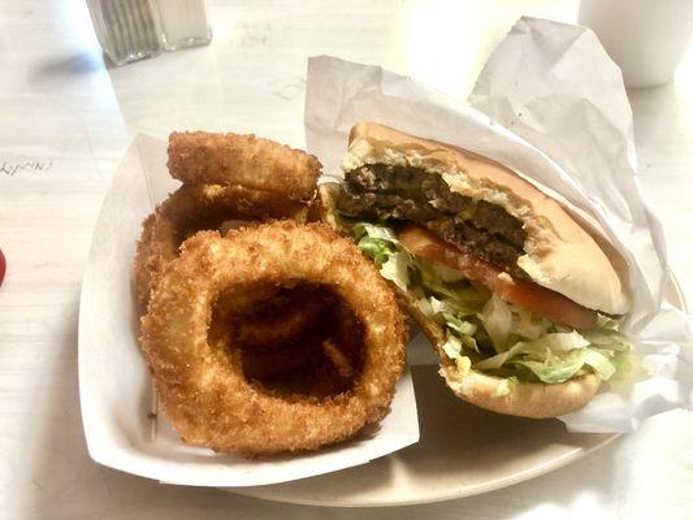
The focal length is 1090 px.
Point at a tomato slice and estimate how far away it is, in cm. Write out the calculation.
Pixel: (497, 280)
Edge pixels: (401, 233), (593, 326)
Size in pixels = sqrt((593 - 401)^2 + (326 - 233)^2) = 213 px
Real size ≈ 7.4 cm
Distance from the camera = focal length * real size / size in pixels = 1090 * 7.4 / 213 = 37.9 cm
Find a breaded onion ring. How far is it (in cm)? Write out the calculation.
Pixel: (219, 375)
Edge pixels: (146, 354), (406, 328)
Size in pixels = sqrt((406 - 146)^2 + (354 - 328)^2) = 261 px
Real size ≈ 8.6 cm
Distance from the camera = focal length * real size / size in pixels = 1090 * 8.6 / 261 = 35.9 cm
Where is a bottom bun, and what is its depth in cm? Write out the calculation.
Pixel: (473, 378)
Edge pixels: (317, 209), (559, 415)
Size in pixels = sqrt((559 - 317)^2 + (415 - 209)^2) = 318 px
Real size ≈ 10.7 cm
Distance from the camera = focal length * real size / size in pixels = 1090 * 10.7 / 318 = 36.7 cm
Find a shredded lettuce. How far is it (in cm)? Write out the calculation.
Pixel: (498, 324)
Edge pixels: (353, 230), (641, 376)
Size in pixels = sqrt((641 - 353)^2 + (376 - 230)^2) = 323 px
Real size ≈ 11.4 cm
Distance from the camera = focal length * real size / size in pixels = 1090 * 11.4 / 323 = 38.5 cm
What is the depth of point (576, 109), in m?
0.391
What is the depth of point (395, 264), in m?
0.396
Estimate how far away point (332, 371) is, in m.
0.397
